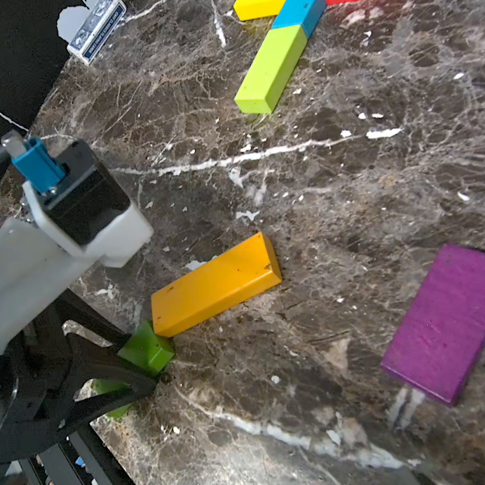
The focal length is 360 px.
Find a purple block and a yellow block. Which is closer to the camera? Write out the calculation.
Purple block: pixel (446, 325), depth ≈ 14.9 cm
Yellow block: pixel (241, 273), depth ≈ 21.8 cm
Comparison: 14.9 < 21.8
Closer: purple block
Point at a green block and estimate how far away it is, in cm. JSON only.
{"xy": [285, 41], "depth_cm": 26.9}
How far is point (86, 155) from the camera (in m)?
0.155
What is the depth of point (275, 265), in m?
0.214
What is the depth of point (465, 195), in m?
0.175
